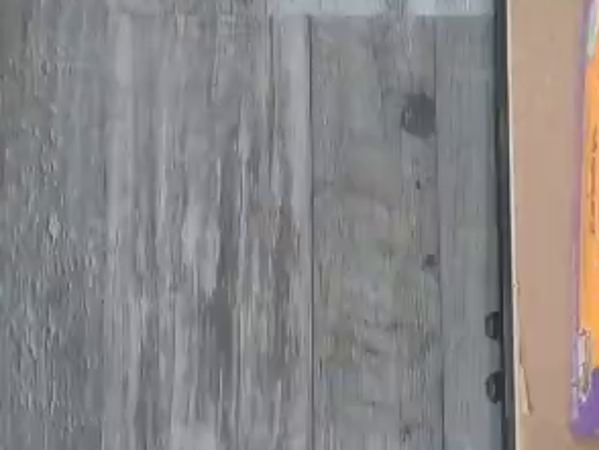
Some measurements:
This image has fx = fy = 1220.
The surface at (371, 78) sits 45.7 cm from the camera.
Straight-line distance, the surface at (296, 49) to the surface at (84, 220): 9.9 cm.
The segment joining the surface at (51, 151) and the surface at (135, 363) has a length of 8.3 cm.
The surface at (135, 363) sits 43.9 cm from the camera.
